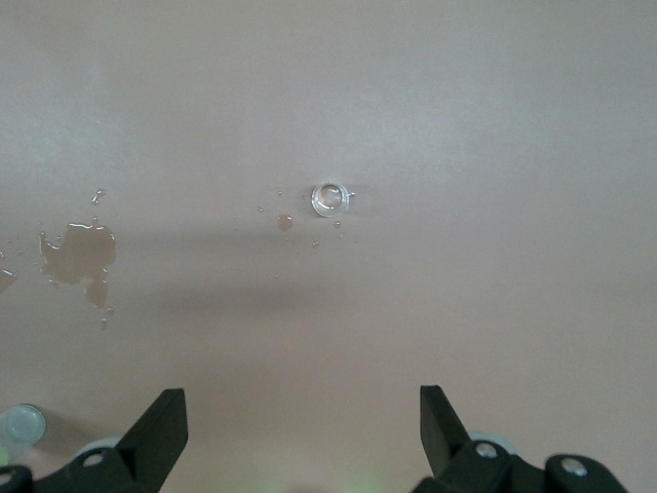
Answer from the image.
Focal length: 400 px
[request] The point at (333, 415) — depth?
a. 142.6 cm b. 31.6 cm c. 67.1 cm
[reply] c. 67.1 cm
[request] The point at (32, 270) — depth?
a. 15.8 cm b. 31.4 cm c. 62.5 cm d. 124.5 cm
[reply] c. 62.5 cm
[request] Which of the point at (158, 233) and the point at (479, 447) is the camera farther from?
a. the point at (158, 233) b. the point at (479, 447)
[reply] a. the point at (158, 233)
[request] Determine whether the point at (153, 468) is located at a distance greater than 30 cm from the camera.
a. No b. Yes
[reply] a. No
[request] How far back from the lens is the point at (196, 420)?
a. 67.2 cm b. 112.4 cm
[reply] a. 67.2 cm
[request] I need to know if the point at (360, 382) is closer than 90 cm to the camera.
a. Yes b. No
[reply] a. Yes
